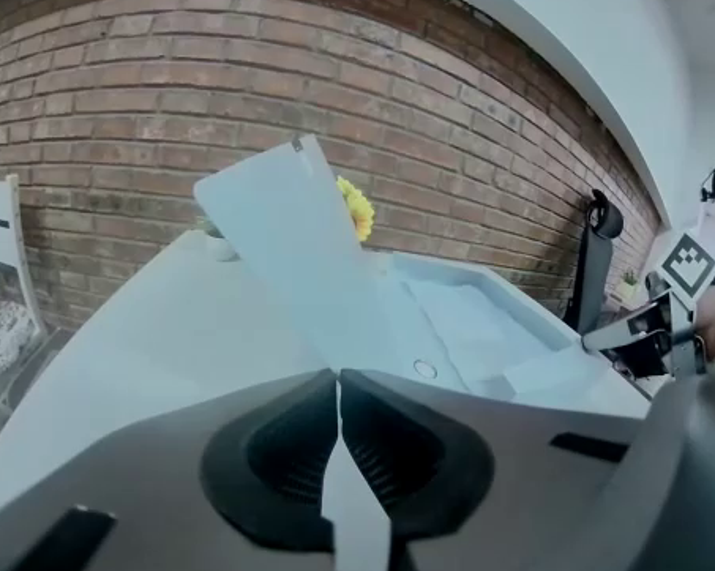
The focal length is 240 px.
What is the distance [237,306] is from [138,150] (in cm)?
43.7

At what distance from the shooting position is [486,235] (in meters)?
0.685

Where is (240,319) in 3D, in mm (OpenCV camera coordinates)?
(-139, 43, 267)

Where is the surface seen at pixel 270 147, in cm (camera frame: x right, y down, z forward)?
(-17.7, -28.3, 41.7)

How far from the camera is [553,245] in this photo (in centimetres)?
81.1

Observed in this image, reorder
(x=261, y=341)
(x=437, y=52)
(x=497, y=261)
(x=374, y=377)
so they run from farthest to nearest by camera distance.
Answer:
(x=497, y=261) → (x=437, y=52) → (x=261, y=341) → (x=374, y=377)

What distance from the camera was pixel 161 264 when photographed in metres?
0.304

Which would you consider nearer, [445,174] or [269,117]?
[269,117]

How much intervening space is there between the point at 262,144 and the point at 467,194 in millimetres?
537

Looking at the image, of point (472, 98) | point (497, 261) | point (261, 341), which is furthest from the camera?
point (497, 261)

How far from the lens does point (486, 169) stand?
1.888 feet

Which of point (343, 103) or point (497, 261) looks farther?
point (497, 261)

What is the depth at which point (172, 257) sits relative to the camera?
328 mm

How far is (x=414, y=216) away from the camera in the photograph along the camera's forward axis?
58.6 centimetres

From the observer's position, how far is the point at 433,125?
0.481 m

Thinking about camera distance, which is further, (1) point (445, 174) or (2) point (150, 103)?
(1) point (445, 174)

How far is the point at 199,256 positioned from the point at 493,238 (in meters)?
0.788

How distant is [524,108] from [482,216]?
362mm

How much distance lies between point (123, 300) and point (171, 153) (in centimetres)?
33.9

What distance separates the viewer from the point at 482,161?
0.560 meters

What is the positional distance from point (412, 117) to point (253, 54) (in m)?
0.373

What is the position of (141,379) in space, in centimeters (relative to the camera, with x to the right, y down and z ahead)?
(-19.3, 9.3, 16.4)

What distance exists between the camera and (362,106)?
1.386ft
